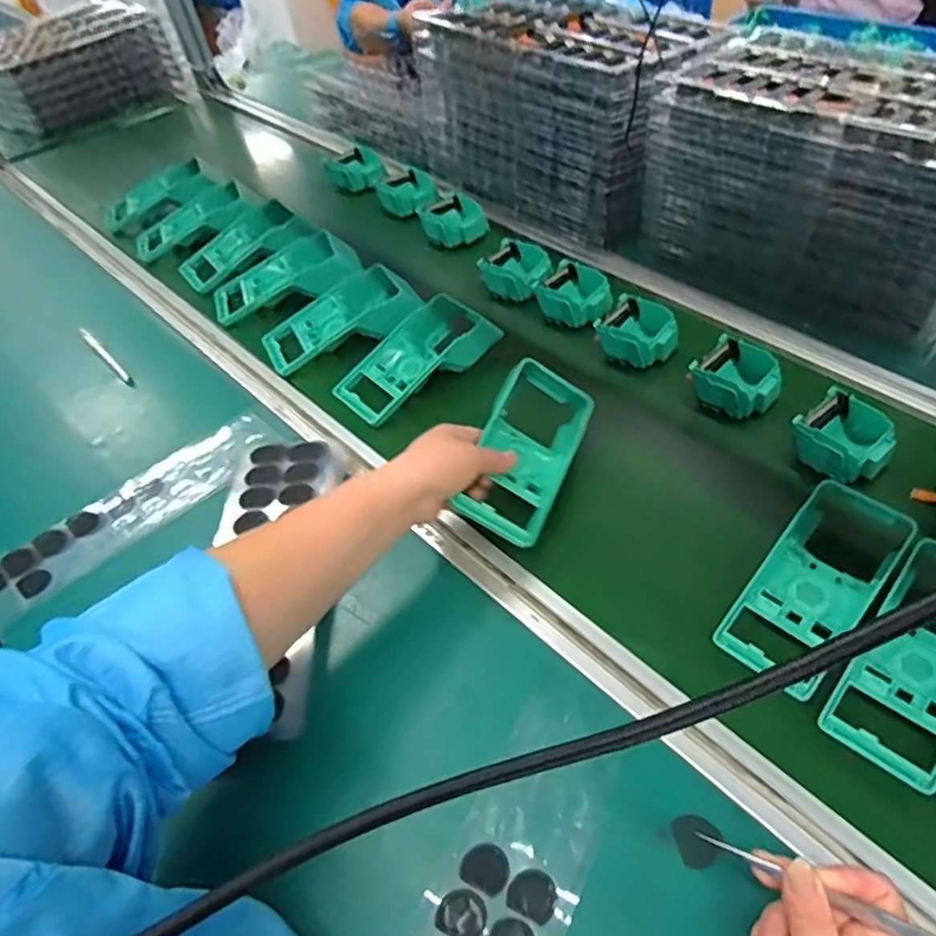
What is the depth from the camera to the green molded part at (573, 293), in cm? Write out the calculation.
Edges: (534, 293), (612, 293)
Real size parallel to the image plane ≈ 9.6 cm
Apparent size = 612 − 534 = 78 px
Focal length ≈ 640 px
Depth = focal length × real size ÷ apparent size = 640 × 9.6 ÷ 78 = 78.8 cm
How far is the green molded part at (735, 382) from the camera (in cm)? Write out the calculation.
Edges: (693, 361), (774, 401)
Real size parallel to the image plane ≈ 9.7 cm
Apparent size = √((774 − 693)² + (401 − 361)²) = 90 px
Depth = focal length × real size ÷ apparent size = 640 × 9.7 ÷ 90 = 69.0 cm
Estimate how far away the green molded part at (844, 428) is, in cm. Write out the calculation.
Edges: (795, 417), (882, 471)
Real size parallel to the image plane ≈ 9.9 cm
Apparent size = √((882 − 795)² + (471 − 417)²) = 102 px
Depth = focal length × real size ÷ apparent size = 640 × 9.9 ÷ 102 = 62.1 cm
